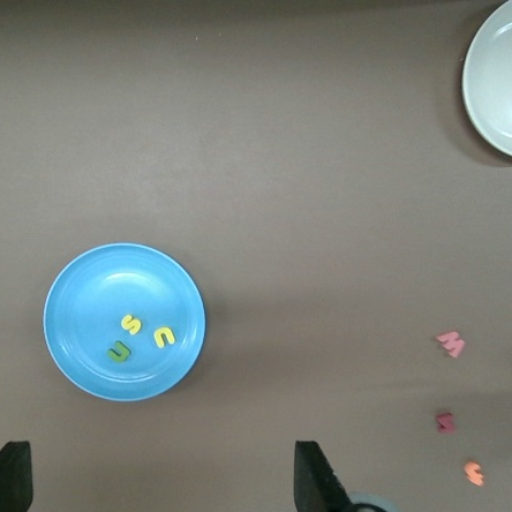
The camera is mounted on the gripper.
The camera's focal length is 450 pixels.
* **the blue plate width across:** 19.7 cm
